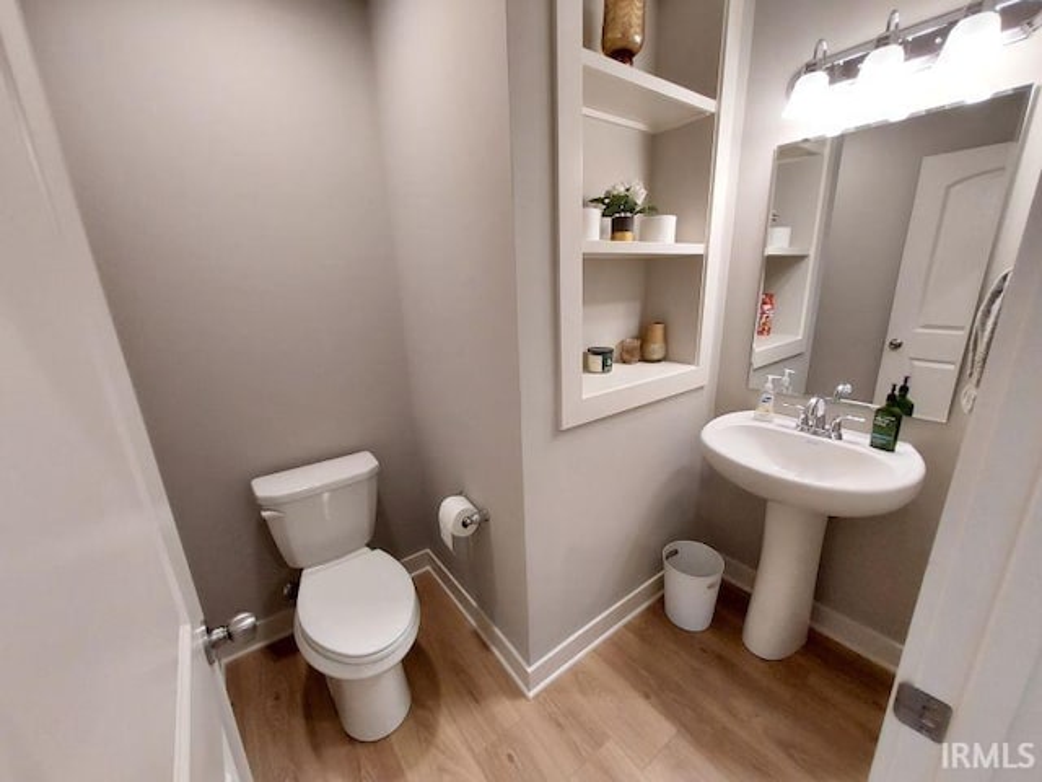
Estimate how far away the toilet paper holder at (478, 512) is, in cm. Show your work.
Edge pixels: (465, 493), (465, 529)
Actual span ≈ 13.1 cm
Span in the image = 529 − 493 = 36 px
Focal length ≈ 420 px
Distance from the camera = focal length × actual span / span in the image = 420 × 13.1 / 36 = 152.8 cm
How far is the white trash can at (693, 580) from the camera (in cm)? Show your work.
Edge pixels: (693, 540), (693, 632)
Actual span ≈ 37.1 cm
Span in the image = 632 − 540 = 92 px
Distance from the camera = focal length × actual span / span in the image = 420 × 37.1 / 92 = 169.4 cm
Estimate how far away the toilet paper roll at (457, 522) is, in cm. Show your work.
Edge pixels: (452, 495), (452, 550)
Actual span ≈ 19.6 cm
Span in the image = 550 − 495 = 55 px
Distance from the camera = focal length × actual span / span in the image = 420 × 19.6 / 55 = 149.7 cm
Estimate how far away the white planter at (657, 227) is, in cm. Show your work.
Edge pixels: (638, 229), (676, 229)
Actual span ≈ 13.9 cm
Span in the image = 676 − 638 = 38 px
Distance from the camera = focal length × actual span / span in the image = 420 × 13.9 / 38 = 153.6 cm
